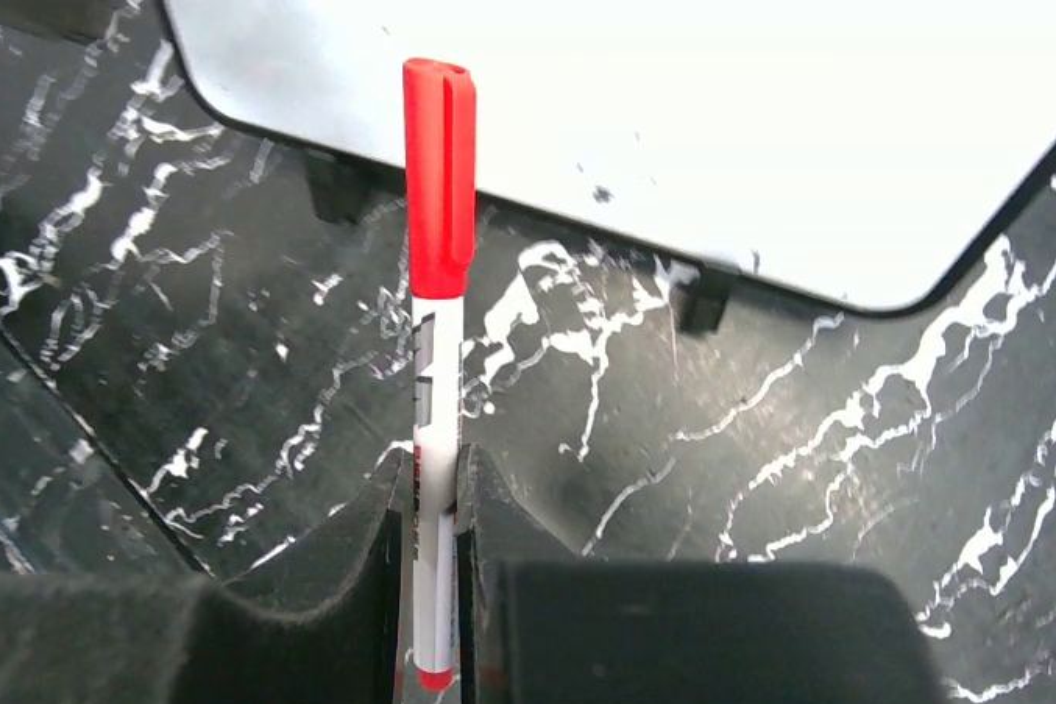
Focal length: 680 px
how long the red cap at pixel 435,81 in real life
It measures roughly 3.9 centimetres.
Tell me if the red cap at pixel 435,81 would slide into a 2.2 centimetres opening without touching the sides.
yes
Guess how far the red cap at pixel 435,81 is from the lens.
It's roughly 11.1 centimetres from the lens.
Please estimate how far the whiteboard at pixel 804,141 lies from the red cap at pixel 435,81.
Close to 13.5 centimetres.
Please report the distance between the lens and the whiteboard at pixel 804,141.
The camera is 19.6 centimetres from the whiteboard at pixel 804,141.
